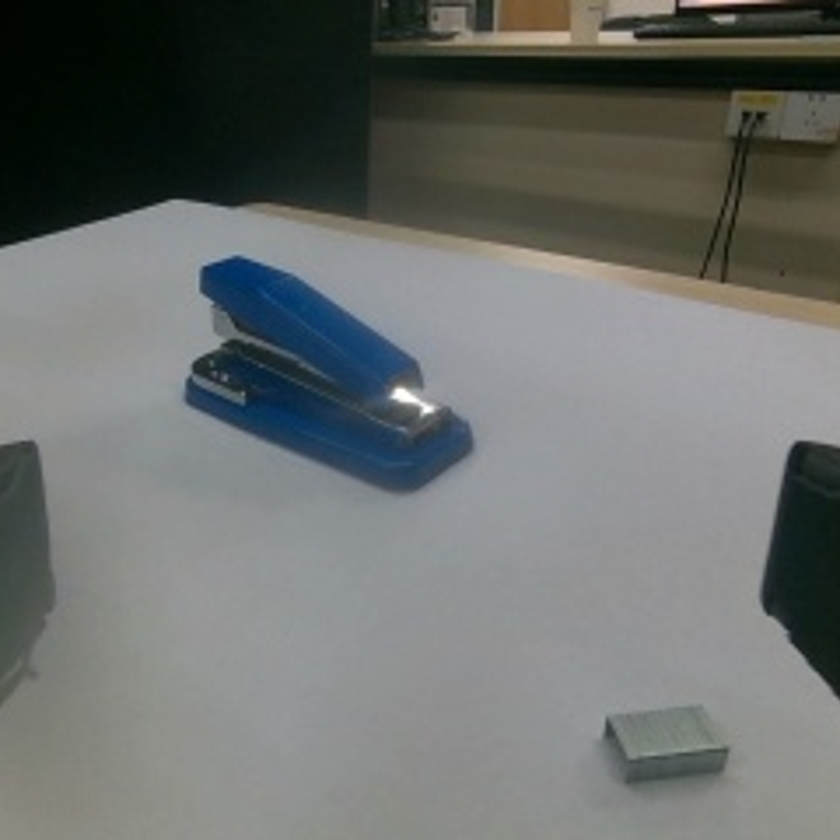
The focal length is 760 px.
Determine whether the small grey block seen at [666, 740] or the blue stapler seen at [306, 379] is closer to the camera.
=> The small grey block sits closer.
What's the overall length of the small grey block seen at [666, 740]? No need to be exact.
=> Looks like 0.02 m.
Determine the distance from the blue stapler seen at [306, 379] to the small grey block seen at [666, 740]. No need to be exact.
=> Estimated: 0.19 m.
